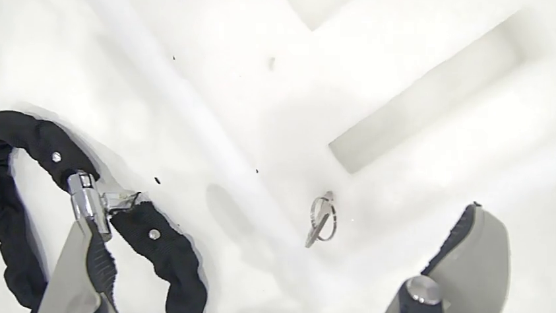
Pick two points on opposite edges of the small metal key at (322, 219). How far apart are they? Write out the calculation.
Actual size: about 3.3 cm
Edges: (320, 240), (327, 191)
Size in the image = sqrt((327 - 320)^2 + (240 - 191)^2) = 49 px
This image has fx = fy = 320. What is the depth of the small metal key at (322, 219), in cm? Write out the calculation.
Distance from the camera = focal length * actual size / size in the image = 320 * 3.3 / 49 = 21.6 cm
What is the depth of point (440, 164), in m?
0.149
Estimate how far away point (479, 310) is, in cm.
7.5
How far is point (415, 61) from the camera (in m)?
0.137
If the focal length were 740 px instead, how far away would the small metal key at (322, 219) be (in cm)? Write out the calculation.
Distance from the camera = focal length * actual size / size in the image = 740 * 3.3 / 49 = 49.8 cm
